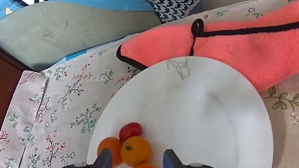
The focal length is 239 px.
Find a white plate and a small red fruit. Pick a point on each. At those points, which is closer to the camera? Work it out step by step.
White plate: at (219, 108), depth: about 21.1 cm
Small red fruit: at (130, 129), depth: about 24.6 cm
Comparison: 21.1 < 24.6
Answer: white plate
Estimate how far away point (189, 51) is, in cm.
25.1
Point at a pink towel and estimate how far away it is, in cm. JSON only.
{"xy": [283, 43], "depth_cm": 16.6}
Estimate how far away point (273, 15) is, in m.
0.191
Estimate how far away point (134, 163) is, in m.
0.222
